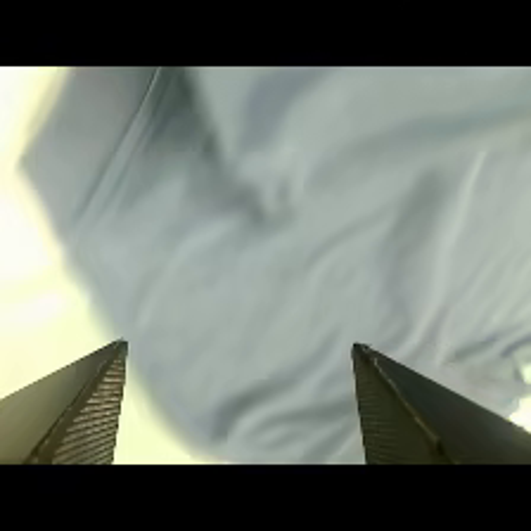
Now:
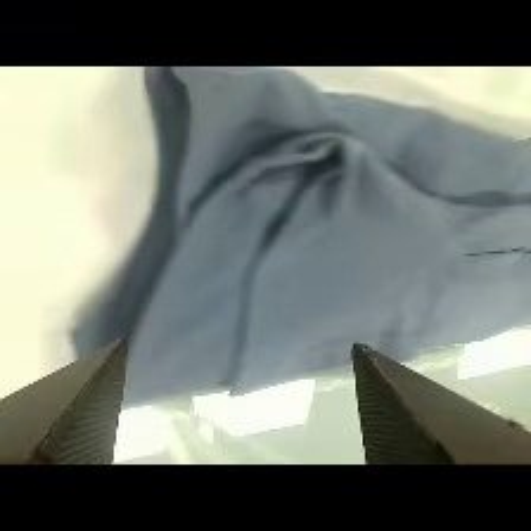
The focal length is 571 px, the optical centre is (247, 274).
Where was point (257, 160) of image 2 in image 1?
out of view
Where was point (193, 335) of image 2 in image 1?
[256, 146]
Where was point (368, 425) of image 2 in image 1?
on the gripper
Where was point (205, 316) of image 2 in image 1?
[273, 115]
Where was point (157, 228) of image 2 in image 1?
out of view
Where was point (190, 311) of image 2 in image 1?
[248, 108]
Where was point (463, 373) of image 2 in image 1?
out of view
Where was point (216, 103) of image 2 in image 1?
out of view
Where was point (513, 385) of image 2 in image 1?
out of view
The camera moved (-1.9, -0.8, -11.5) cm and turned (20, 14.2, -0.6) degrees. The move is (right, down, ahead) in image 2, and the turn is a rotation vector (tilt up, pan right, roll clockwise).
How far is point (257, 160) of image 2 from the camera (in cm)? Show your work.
Match in image 1: out of view, so can't triangulate
Depth by eye: about 30.2 cm
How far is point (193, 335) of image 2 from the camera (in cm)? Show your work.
Match in image 1: (256, 146)
Lens distortion: small
Corrected for the turn = (256, 146) rotated by (-20, -14.2, 0.6) degrees = (112, 347)
Disparity in x = 112 - 193 = -81 px
Pixels from centre = 112 - 247 = -135 px
Depth = (focal length * move right - pixels from centre * move ahead) / disparity = (571 * (-1.9) - (-135) * (-11.5)) / (-81) = (-1084.9 - 1552.5) / (-81) = -2637.4 / (-81) = 32.6 cm
